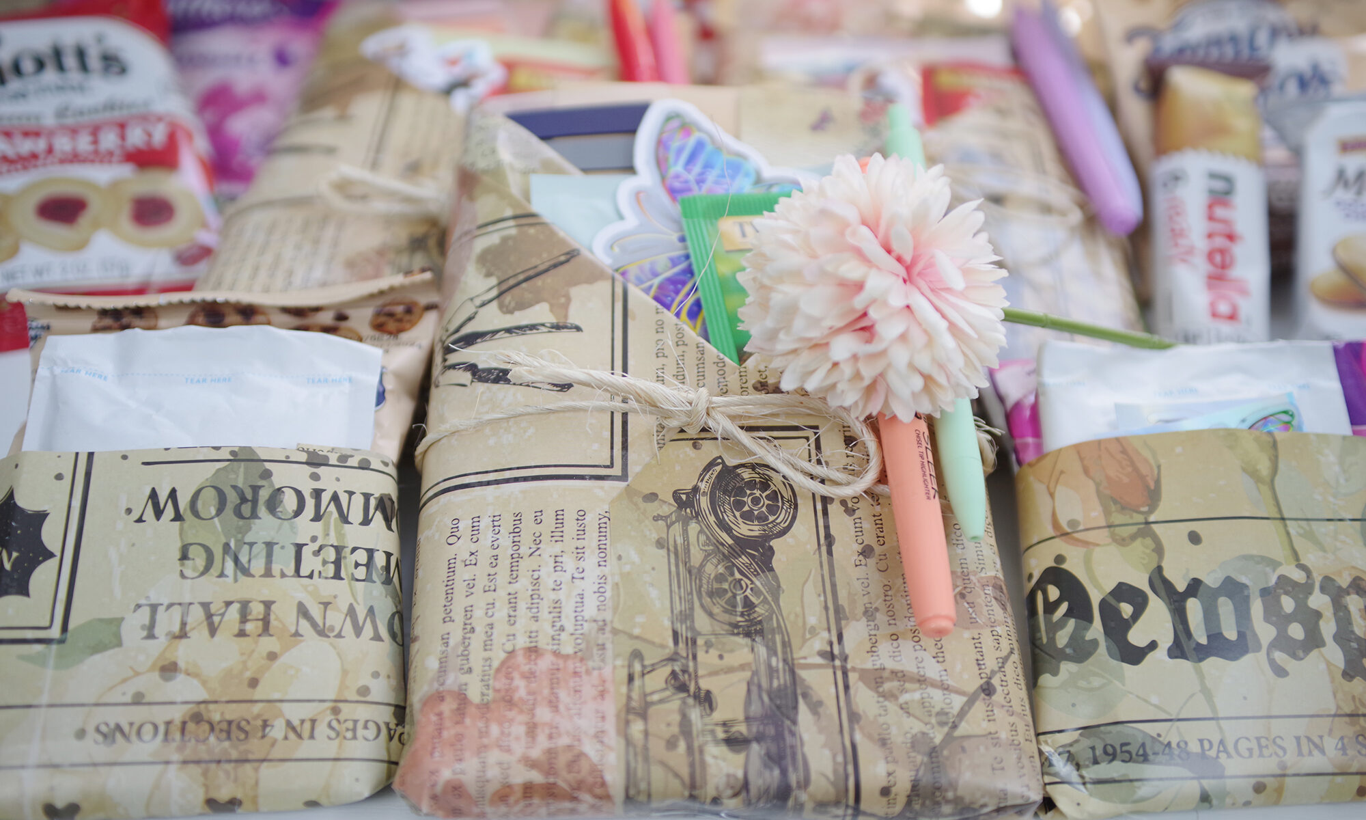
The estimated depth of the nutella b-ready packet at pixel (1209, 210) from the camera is 0.363 m.
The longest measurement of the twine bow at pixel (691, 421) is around 0.109 m.
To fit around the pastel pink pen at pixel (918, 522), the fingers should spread 0.011 m.
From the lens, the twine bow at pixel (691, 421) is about 0.272 m away.
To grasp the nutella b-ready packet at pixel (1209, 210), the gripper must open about 0.037 m.
